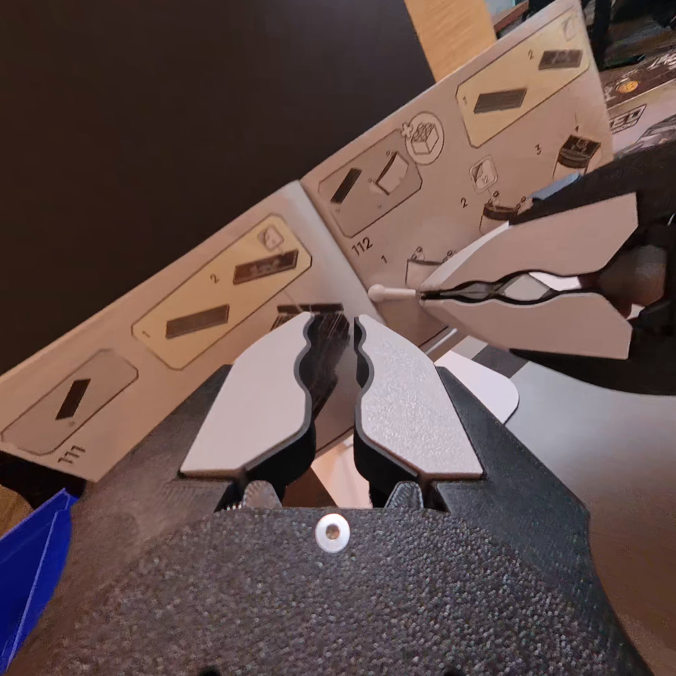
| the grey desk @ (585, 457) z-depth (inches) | 9.6 |
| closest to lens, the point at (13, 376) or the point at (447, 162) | point at (13, 376) |
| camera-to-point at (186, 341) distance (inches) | 5.3 |
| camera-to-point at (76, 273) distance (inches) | 4.9 |
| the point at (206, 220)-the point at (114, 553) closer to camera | point at (114, 553) |
